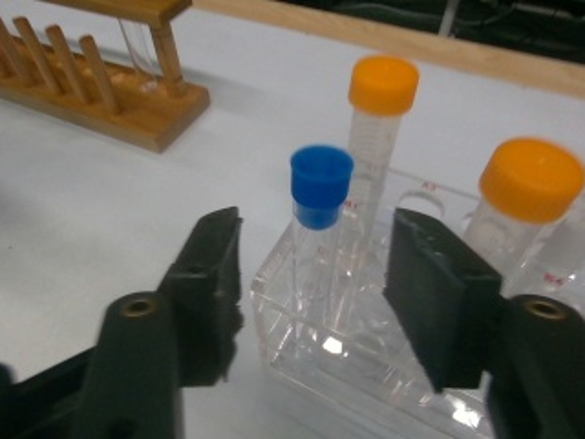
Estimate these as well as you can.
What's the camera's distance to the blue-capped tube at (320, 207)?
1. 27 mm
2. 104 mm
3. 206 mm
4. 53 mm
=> 2.
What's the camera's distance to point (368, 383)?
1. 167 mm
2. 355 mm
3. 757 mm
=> 1.
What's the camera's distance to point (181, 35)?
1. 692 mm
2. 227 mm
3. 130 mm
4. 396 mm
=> 4.
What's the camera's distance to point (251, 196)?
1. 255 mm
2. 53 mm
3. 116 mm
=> 1.
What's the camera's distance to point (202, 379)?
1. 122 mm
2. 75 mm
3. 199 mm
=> 2.
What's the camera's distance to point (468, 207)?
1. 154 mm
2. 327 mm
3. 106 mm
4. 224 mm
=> 1.
